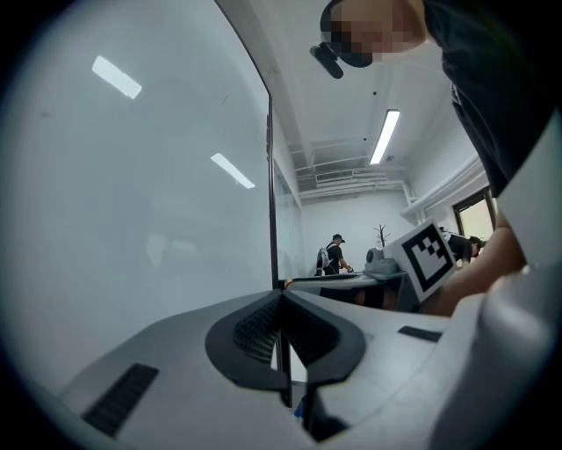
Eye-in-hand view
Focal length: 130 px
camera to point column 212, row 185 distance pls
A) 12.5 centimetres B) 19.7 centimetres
A
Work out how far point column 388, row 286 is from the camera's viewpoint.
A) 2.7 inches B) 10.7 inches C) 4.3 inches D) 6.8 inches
C
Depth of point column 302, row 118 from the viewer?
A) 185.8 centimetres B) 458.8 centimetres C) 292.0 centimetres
A
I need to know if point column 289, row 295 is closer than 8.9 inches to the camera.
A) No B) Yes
B
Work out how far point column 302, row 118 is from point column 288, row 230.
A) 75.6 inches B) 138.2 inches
A
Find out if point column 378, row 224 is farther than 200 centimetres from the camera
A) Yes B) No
A
